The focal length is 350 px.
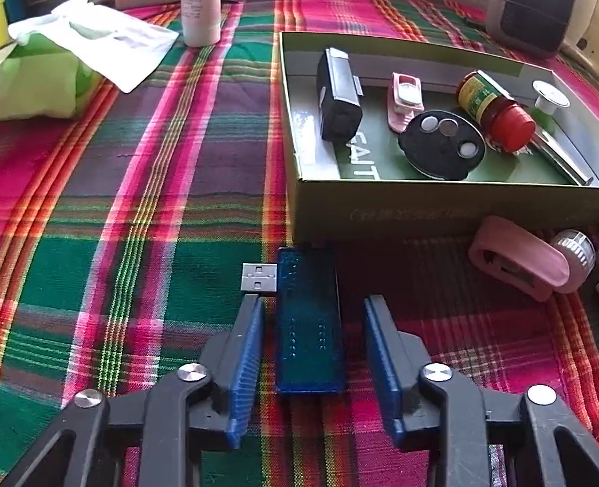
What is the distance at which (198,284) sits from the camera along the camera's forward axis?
0.136 meters

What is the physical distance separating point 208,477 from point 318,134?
0.172 metres

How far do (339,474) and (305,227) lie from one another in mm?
93

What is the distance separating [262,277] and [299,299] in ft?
0.066

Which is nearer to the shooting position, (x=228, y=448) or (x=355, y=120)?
(x=228, y=448)

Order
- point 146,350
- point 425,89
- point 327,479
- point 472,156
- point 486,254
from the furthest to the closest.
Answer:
point 425,89 → point 472,156 → point 486,254 → point 146,350 → point 327,479

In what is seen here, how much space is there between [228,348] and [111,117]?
18.5 cm

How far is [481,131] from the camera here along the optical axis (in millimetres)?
208

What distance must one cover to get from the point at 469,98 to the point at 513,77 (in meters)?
0.083

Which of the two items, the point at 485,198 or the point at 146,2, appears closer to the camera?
the point at 485,198

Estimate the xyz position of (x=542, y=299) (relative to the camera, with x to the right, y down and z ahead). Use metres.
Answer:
(0.111, 0.028, 0.134)

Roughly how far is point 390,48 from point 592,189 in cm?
16.3

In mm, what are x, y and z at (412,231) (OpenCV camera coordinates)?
(49, -5, 147)

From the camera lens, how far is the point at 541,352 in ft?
0.404

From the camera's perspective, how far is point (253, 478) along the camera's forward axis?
9.6cm

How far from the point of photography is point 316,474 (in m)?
0.098

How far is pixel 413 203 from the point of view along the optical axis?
13.2 cm

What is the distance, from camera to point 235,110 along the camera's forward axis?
0.203 meters

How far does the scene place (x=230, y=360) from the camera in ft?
0.277

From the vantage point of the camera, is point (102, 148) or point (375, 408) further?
point (102, 148)

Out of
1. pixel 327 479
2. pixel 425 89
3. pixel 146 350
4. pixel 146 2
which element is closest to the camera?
pixel 327 479

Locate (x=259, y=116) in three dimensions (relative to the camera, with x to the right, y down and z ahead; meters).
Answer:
(-0.024, -0.075, 0.200)

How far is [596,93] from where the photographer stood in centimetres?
31.6
